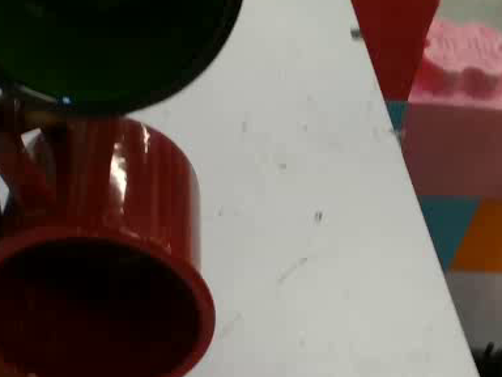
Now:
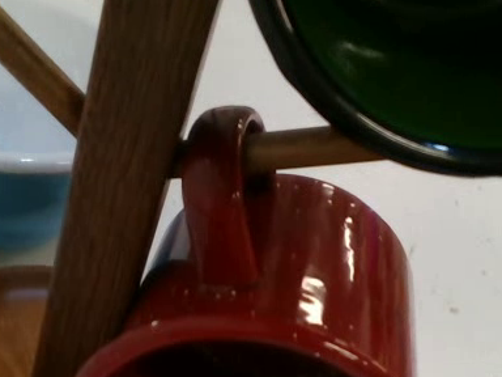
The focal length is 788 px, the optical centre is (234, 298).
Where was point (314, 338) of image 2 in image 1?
[95, 227]
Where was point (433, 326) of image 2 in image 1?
[267, 183]
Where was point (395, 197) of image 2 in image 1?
[226, 84]
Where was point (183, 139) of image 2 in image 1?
out of view
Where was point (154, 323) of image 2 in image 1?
out of view
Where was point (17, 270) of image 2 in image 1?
out of view
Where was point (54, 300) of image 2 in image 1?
out of view
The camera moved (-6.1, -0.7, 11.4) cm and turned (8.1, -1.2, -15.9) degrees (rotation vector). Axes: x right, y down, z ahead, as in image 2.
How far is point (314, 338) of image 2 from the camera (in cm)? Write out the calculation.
In image 1: (95, 227)
Lens distortion: small
With the camera's turn undone = (95, 227) rotated by (-8.1, 1.2, 15.9) degrees = (122, 304)
Shift in x = 122 − 314 = -192 px
Pixels from centre = 122 − 234 = -112 px
Depth = (focal length × move right − pixels from centre × move ahead) / shift = (788 × (-6.1) − (-112) × 11.4) / (-192) = (-4806.8 − (-1276.8)) / (-192) = -3530 / (-192) = 18.4 cm
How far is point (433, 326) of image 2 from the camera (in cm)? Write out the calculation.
In image 1: (267, 183)
Lens distortion: small
With the camera's turn undone = (267, 183) rotated by (-8.1, 1.2, 15.9) degrees = (298, 309)
Shift in x = 298 − 433 = -135 px
Pixels from centre = 298 − 234 = 64 px
Depth = (focal length × move right − pixels from centre × move ahead) / shift = (788 × (-6.1) − 64 × 11.4) / (-135) = (-4806.8 − 729.6) / (-135) = -5536.4 / (-135) = 41.0 cm
